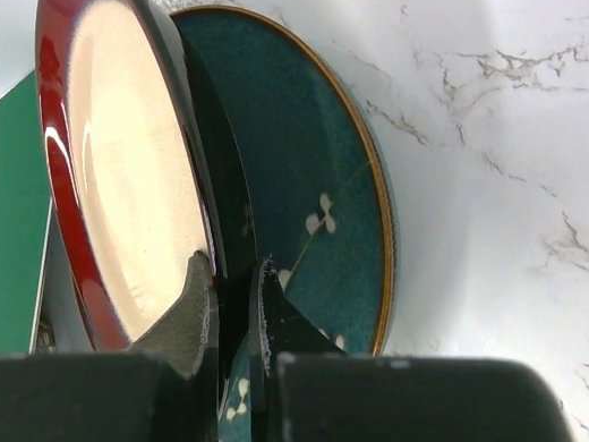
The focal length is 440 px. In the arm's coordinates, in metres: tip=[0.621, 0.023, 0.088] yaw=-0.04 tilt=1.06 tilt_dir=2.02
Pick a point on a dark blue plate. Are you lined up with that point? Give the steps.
Dark blue plate: pixel (319, 218)
Where the gripper would land if lowered vertically: (293, 260)
Error right in the image: about 0.011 m
Error up in the image: about 0.016 m
Image right, in the arm's axes = (cos(yaw), sin(yaw)) = (cos(-0.04), sin(-0.04)) = (0.999, -0.040)
Image up, in the arm's axes = (-sin(yaw), cos(yaw)) = (0.040, 0.999)
Move = error right * image right + error up * image up = 0.011 * (0.999, -0.040) + 0.016 * (0.040, 0.999) = (0.012, 0.016) m
New position = tip + move = (0.621, 0.023) + (0.012, 0.016) = (0.633, 0.039) m
Length of the move = sqrt(0.012^2 + 0.016^2) = 0.02000 m
Lined up (within 0.02 m)? 0.02000 >= 0.02, so no
